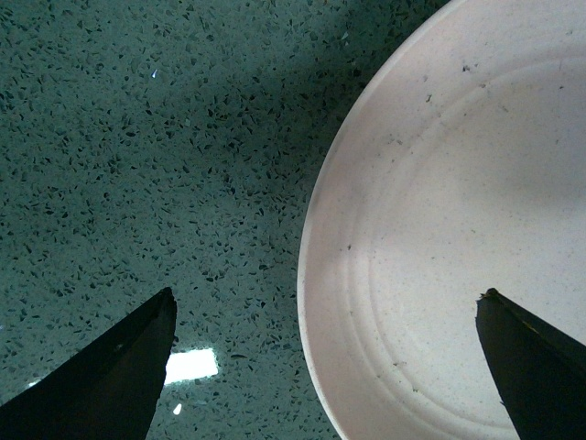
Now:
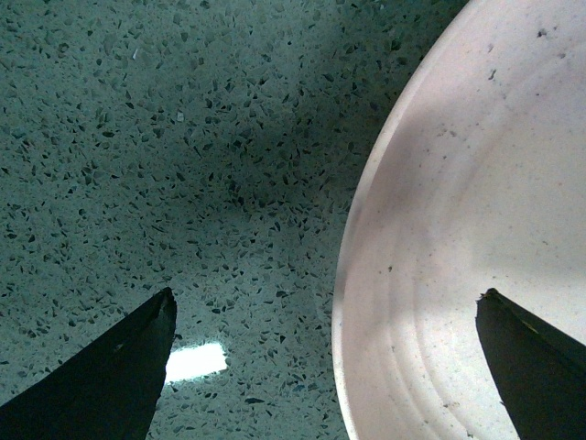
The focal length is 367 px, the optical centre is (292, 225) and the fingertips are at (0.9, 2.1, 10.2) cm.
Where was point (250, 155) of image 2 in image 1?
[241, 154]
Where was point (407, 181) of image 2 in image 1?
[362, 178]
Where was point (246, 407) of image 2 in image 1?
[232, 362]
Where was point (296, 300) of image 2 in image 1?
[274, 272]
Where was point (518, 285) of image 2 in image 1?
[452, 265]
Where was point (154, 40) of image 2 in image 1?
[170, 63]
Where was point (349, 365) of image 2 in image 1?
[312, 319]
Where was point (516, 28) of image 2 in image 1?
[444, 65]
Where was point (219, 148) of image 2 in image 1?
[217, 148]
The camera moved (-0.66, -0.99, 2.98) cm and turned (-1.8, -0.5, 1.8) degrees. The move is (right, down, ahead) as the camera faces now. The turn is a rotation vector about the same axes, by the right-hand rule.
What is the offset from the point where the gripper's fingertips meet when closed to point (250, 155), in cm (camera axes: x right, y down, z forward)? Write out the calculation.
Match in image 1: (241, 154)
Lens distortion: small
Corrected for the turn = (241, 154) rotated by (1.8, 0.5, -1.8) degrees = (242, 144)
Disparity in y = 144 - 155 = -11 px
Pixels from centre = 144 - 225 = -81 px
Depth = (focal length × move down - pixels from centre × move ahead) / disparity = (367 × (-0.99) - (-81) × 2.98) / (-11) = (-363.33 - (-241.38)) / (-11) = -121.95 / (-11) = 11.1 cm
Right of the camera = (x - centre x) × depth / focal length = (250 - 292) × 11.1 / 367 = -1.3 cm
Down from the camera = (y - centre y) × depth / focal length = (155 - 225) × 11.1 / 367 = -2.1 cm
From the fingertips = (right, down, depth) - fingertips = (-1.3, -2.1, 11.1) - (0.9, 2.1, 10.2) = (-2.2, -4.2, 0.9) cm
Between the fingers? no
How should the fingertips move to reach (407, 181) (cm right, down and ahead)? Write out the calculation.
Match in image 1: (362, 178)
Lens distortion: small
Corrected for the turn = (362, 178) rotated by (1.8, 0.5, -1.8) degrees = (364, 164)
Disparity in x = 364 - 407 = -43 px
Pixels from centre = 364 - 292 = 72 px
Depth = (focal length × move right - pixels from centre × move ahead) / disparity = (367 × (-0.66) - 72 × 2.98) / (-43) = (-242.22 - 214.56) / (-43) = -456.78 / (-43) = 10.6 cm
Right of the camera = (x - centre x) × depth / focal length = (407 - 292) × 10.6 / 367 = 3.3 cm
Down from the camera = (y - centre y) × depth / focal length = (181 - 225) × 10.6 / 367 = -1.3 cm
From the fingertips = (right, down, depth) - fingertips = (3.3, -1.3, 10.6) - (0.9, 2.1, 10.2) = (2.4, -3.4, 0.4) cm
Between the fingers? no
